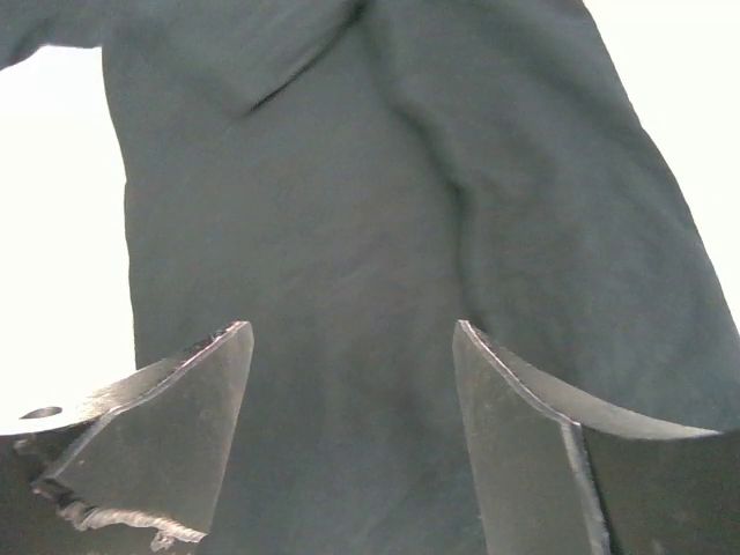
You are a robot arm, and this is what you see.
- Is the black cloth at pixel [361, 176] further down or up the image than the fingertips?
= up
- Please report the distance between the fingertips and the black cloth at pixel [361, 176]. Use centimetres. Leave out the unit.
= 15.5
